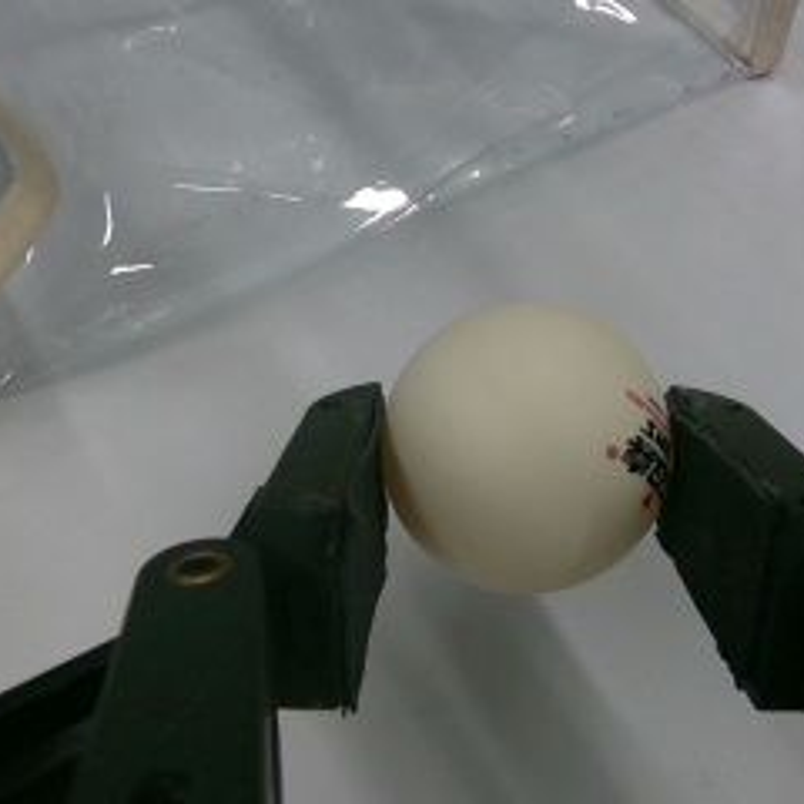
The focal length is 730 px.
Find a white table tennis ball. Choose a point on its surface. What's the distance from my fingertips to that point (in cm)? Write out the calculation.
Where the fingertips would meet: at (521, 443), depth ≈ 11.2 cm
White table tennis ball: at (527, 450), depth ≈ 7.5 cm
Forward = object depth - fingertip depth = 7.5 - 11.2 = -3.7 cm
Right of the fingertips ≈ -0.2 cm
Down from the fingertips ≈ -0.1 cm
Total distance = √(forward² + right² + down²) = √((-3.7)² + (-0.2)² + (-0.1)²) = 3.7 cm
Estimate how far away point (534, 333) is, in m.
0.082
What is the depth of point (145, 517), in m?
0.141
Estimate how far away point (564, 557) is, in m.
0.079
